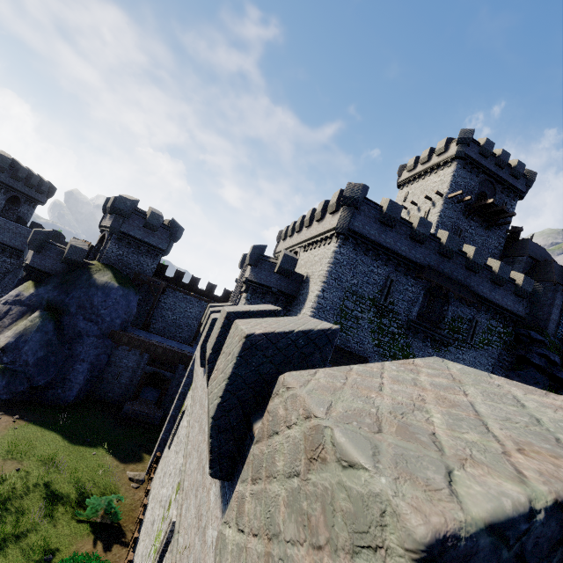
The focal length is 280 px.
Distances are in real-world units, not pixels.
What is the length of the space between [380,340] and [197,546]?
67.4 feet

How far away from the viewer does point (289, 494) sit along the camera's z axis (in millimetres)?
1270

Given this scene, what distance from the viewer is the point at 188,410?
14.3m

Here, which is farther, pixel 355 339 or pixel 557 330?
pixel 557 330

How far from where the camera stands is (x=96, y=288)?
24625 mm

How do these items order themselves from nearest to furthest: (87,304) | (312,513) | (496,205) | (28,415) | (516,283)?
1. (312,513)
2. (28,415)
3. (87,304)
4. (516,283)
5. (496,205)

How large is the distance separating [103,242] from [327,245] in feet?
78.2

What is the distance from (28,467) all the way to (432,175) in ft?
144

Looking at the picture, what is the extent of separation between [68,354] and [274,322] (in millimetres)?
24804

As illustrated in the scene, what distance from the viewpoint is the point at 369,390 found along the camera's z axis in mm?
1614

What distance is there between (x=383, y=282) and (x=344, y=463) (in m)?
22.6

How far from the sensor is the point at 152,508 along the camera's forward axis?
1245cm

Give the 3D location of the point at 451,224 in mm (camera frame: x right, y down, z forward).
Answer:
(18774, -6258, 31047)

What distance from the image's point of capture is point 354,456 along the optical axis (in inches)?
40.3

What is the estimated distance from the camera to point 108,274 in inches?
1019

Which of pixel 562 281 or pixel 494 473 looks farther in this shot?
pixel 562 281

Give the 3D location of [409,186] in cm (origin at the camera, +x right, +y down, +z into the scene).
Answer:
(1745, -1289, 3838)

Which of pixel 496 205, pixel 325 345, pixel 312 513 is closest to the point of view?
pixel 312 513

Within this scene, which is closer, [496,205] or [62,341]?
[62,341]

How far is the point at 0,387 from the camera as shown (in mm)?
18969

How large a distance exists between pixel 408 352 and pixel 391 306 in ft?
13.3

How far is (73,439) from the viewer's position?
18.1 metres

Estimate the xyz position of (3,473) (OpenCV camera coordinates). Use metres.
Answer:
(-13.89, 9.59, 14.04)
